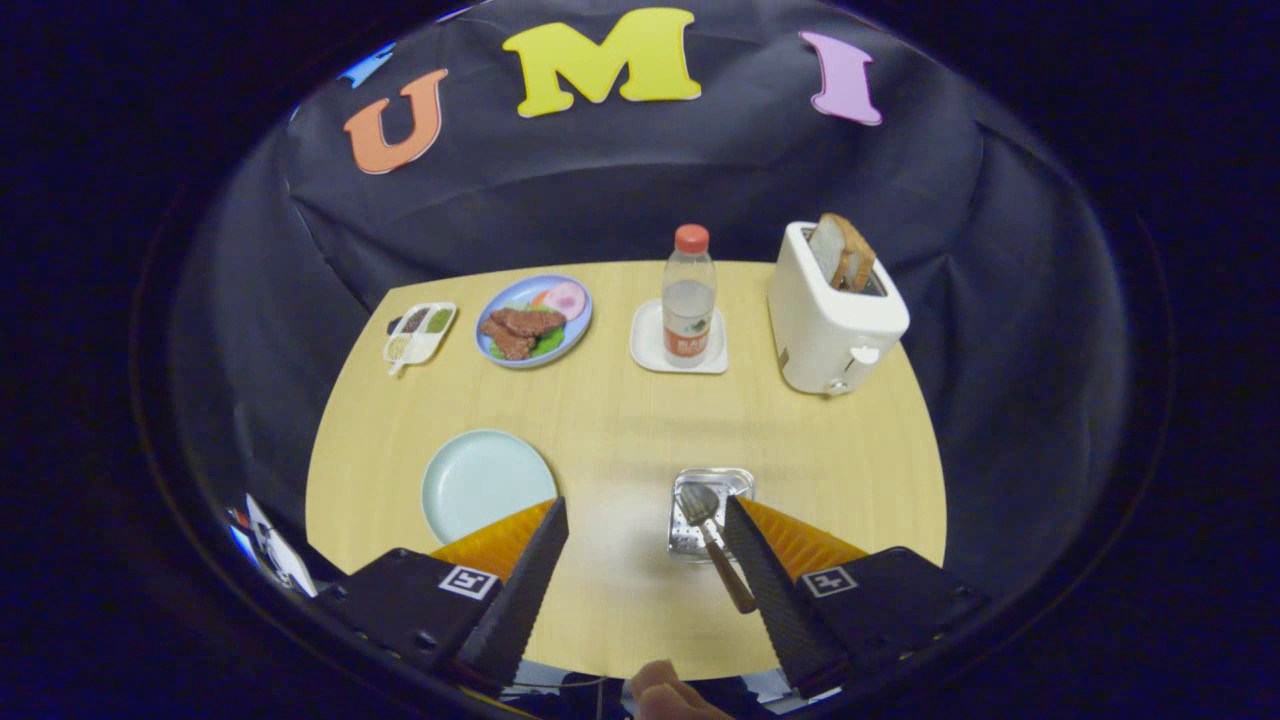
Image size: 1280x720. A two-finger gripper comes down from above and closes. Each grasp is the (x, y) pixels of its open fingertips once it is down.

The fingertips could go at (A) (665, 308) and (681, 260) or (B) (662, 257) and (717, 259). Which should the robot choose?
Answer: B

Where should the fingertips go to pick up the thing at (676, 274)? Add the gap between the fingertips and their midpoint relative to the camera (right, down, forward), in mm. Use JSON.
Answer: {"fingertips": [[657, 249], [725, 255]], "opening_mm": 67, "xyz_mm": [40, -127, 290]}

